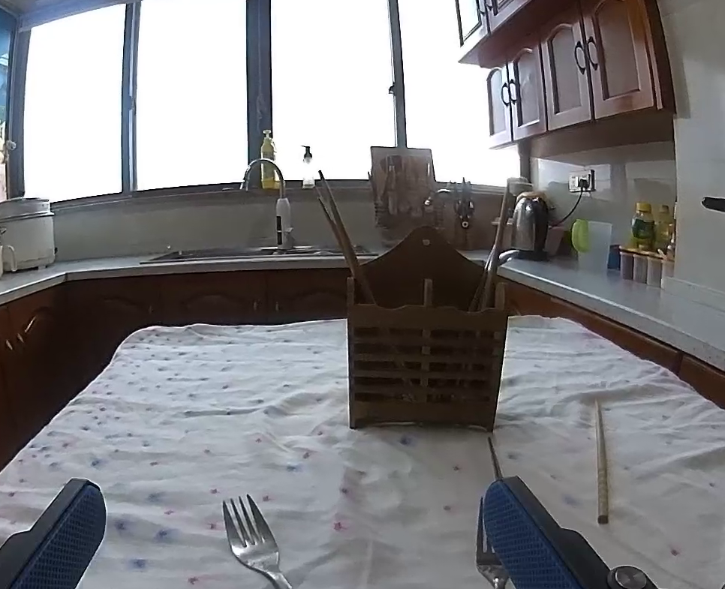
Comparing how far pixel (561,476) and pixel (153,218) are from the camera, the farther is pixel (153,218).
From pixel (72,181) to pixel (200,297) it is 4.1 ft.
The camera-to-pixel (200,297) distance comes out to 4.7 ft.
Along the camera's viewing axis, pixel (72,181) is 6.5 ft out.
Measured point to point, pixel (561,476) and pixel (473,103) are 7.2 ft apart.
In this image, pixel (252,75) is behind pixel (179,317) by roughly 1.9 ft.
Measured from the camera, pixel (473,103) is 7.1 ft away.
